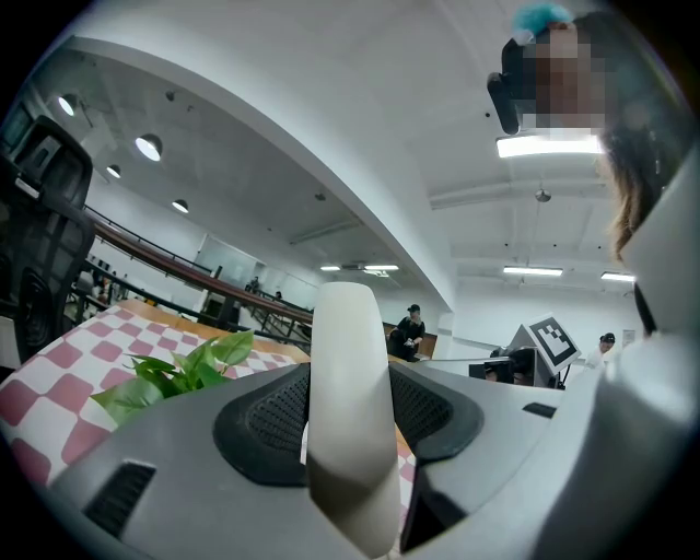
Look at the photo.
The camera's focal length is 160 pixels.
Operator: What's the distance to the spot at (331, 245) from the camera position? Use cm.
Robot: approximately 535.9 centimetres
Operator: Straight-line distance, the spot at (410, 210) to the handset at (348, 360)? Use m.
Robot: approximately 2.558 metres
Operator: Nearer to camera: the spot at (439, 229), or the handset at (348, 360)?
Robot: the handset at (348, 360)
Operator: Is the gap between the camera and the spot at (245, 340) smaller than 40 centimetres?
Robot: yes
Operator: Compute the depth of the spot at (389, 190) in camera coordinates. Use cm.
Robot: approximately 185.2 centimetres
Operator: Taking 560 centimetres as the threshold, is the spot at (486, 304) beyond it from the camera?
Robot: no
